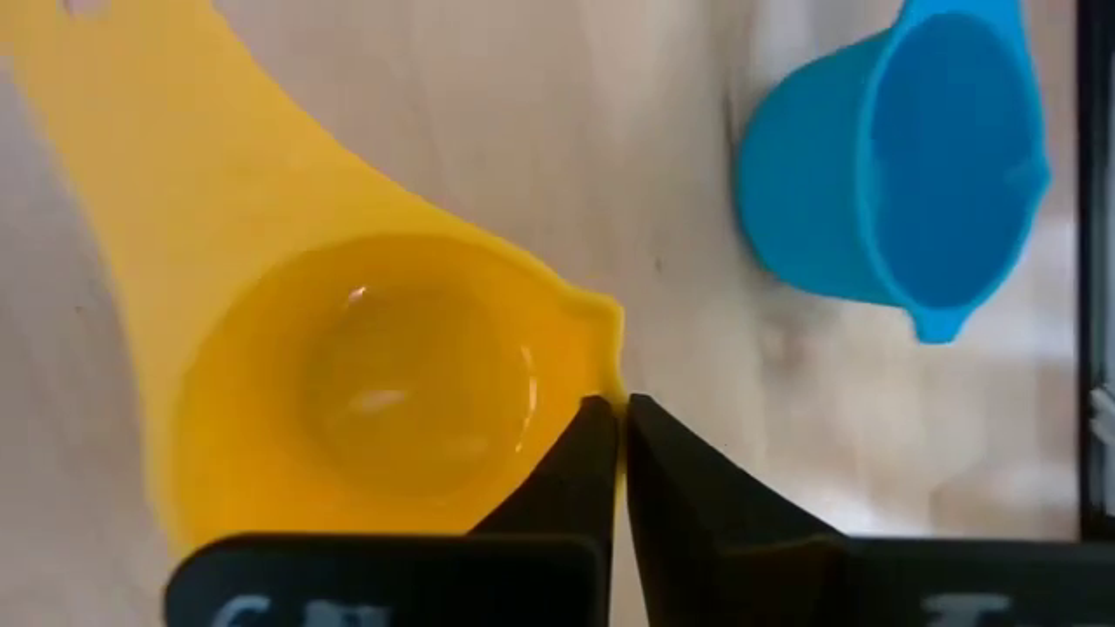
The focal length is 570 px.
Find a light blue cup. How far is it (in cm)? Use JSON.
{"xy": [892, 176], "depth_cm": 19.7}
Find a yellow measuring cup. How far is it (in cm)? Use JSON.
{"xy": [373, 356], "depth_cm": 13.6}
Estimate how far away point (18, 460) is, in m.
0.114
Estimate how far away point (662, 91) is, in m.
0.173
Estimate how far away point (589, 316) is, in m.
0.114
